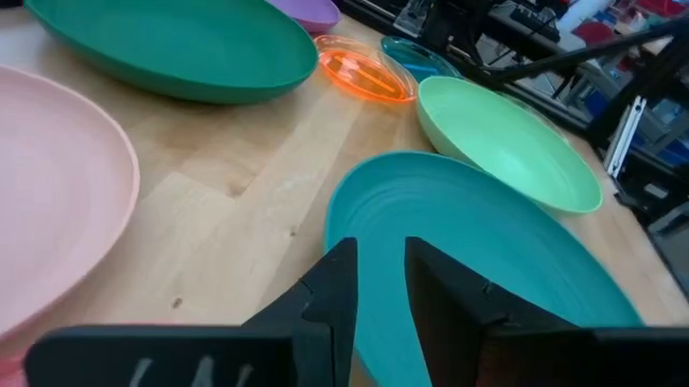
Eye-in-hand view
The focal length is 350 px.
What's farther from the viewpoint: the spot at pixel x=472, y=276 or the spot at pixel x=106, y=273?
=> spot at pixel x=106, y=273
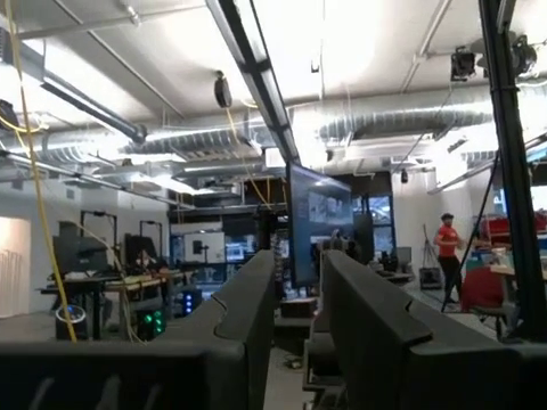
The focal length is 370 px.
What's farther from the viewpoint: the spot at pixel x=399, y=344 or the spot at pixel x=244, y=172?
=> spot at pixel x=244, y=172
